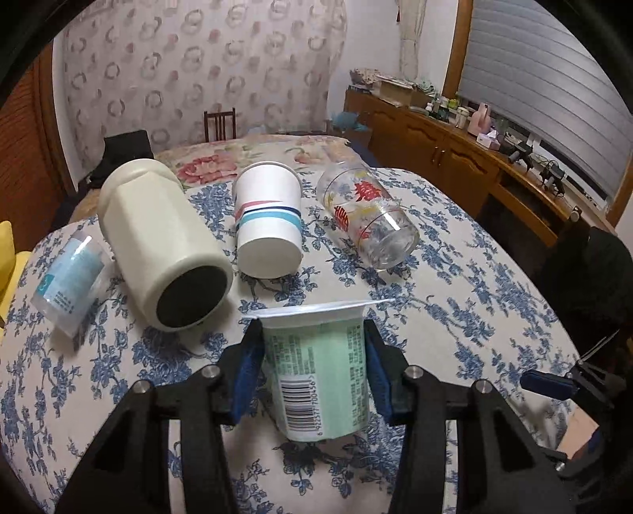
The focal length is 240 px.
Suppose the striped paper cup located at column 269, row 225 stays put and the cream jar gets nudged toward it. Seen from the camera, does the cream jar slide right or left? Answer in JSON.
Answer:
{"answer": "right"}
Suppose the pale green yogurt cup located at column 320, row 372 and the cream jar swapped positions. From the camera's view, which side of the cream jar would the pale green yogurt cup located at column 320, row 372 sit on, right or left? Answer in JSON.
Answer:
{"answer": "left"}
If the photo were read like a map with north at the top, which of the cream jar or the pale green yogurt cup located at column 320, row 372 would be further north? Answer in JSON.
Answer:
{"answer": "the cream jar"}
